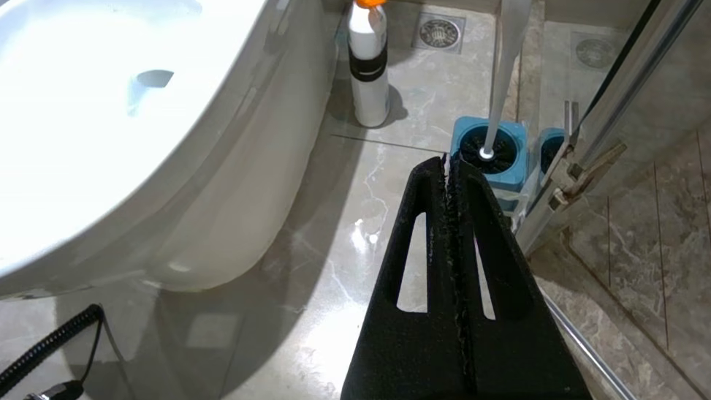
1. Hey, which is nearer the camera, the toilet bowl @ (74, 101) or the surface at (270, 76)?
The surface at (270, 76)
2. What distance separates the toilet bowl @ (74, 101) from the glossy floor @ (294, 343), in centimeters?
43.1 centimeters
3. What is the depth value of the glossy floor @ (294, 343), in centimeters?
70.7 centimeters
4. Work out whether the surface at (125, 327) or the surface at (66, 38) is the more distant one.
The surface at (125, 327)
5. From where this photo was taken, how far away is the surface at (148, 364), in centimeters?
71.9 centimeters
